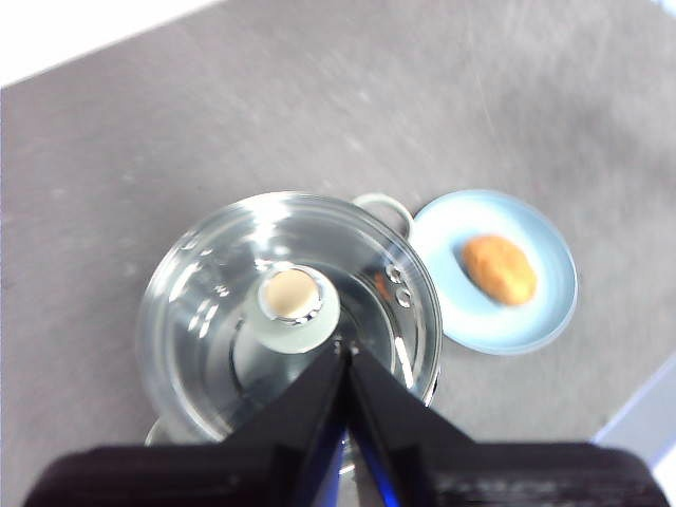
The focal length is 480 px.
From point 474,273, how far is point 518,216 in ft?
0.38

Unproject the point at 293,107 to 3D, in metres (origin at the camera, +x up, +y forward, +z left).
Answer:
(0.206, 0.672, 0.074)

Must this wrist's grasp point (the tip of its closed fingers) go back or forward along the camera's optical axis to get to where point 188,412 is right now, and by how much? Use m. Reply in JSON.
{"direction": "forward", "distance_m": 0.230}

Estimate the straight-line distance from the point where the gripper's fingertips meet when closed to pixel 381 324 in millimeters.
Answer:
311

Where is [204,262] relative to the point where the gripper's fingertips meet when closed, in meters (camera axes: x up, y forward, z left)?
(0.020, 0.285, 0.123)

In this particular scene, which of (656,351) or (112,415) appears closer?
(112,415)

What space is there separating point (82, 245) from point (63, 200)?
0.07 meters

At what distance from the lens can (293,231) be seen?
0.45 m

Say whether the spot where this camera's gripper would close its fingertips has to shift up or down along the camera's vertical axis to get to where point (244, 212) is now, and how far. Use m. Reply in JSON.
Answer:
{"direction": "up", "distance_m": 0.064}

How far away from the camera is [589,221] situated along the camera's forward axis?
621mm

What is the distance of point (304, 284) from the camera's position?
34.7cm

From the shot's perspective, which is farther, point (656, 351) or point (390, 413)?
point (656, 351)

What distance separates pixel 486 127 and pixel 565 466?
2.233ft

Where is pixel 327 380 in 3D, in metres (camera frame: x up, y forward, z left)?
(-0.027, 0.102, 0.004)

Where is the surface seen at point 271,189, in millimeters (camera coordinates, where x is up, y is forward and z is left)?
(82, 610, 94)

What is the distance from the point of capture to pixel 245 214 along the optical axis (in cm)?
43.3

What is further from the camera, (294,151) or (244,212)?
(294,151)

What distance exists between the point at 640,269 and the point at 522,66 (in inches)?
13.82

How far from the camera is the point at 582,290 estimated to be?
577mm

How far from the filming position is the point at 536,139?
0.67 m

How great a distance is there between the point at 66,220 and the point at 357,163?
14.32 inches

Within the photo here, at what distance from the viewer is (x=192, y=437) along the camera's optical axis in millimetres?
351

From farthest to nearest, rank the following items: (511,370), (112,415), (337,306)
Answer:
(511,370)
(112,415)
(337,306)

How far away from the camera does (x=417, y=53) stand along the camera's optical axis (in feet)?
2.41

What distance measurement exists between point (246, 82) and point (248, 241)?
345mm

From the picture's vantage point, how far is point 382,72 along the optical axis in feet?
2.34

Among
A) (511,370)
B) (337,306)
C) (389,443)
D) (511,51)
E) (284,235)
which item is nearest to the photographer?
(389,443)
